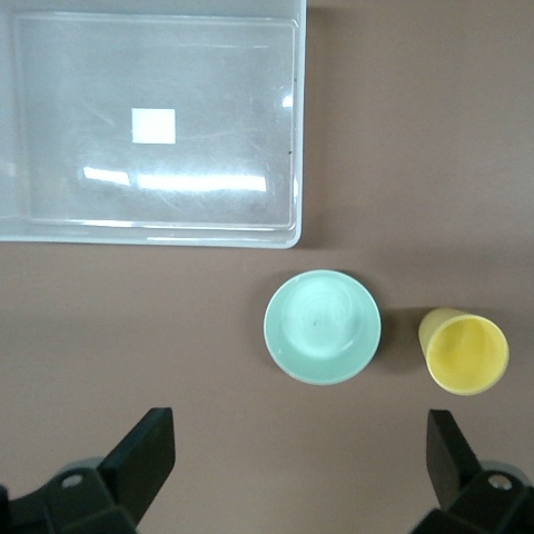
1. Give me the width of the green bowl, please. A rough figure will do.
Approx. 123 mm.
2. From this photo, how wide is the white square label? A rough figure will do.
Approx. 45 mm.
